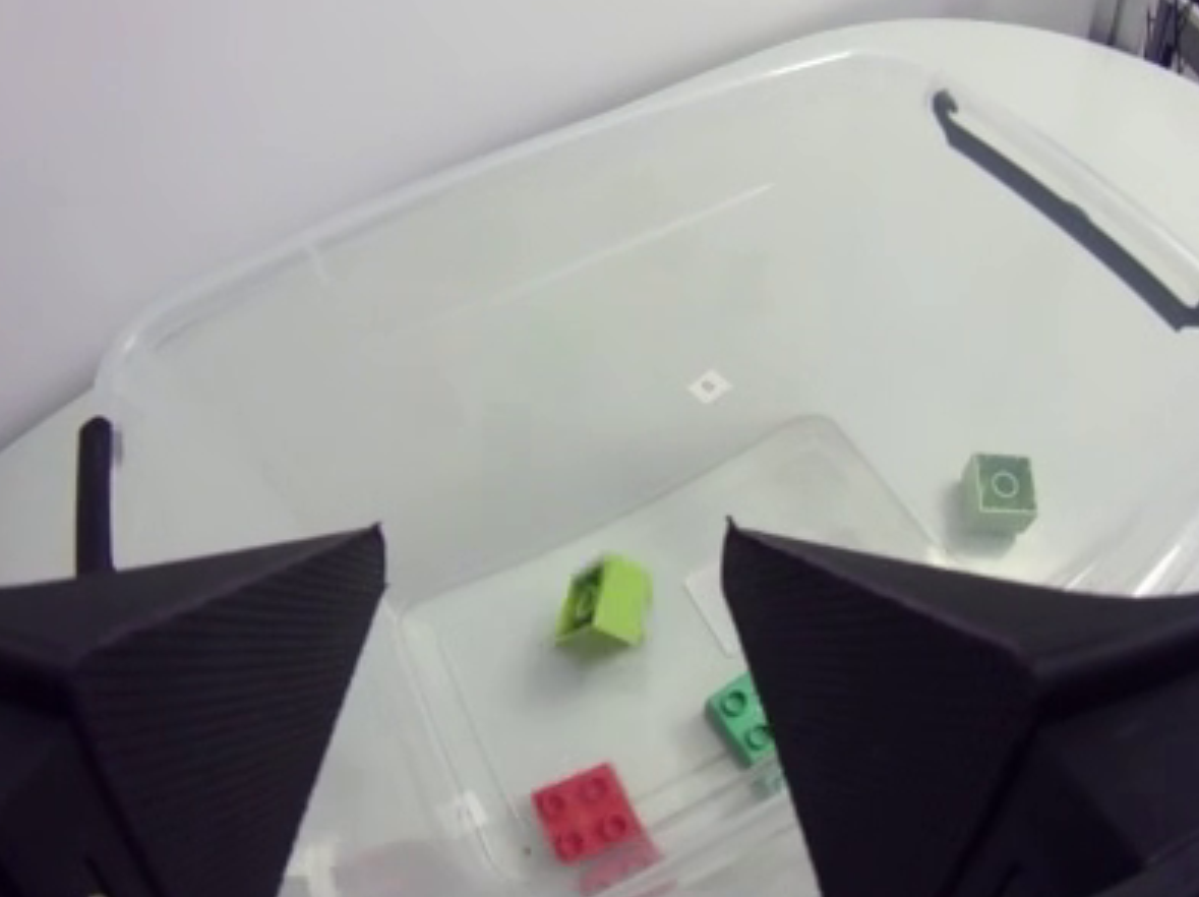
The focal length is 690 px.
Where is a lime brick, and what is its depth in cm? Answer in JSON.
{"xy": [602, 602], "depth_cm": 24.7}
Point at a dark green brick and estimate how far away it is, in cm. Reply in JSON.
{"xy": [1005, 489], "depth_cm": 26.0}
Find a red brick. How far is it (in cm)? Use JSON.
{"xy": [593, 813], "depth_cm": 20.6}
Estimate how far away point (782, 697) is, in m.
0.081
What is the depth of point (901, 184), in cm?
22.7
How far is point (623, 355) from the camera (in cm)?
24.8
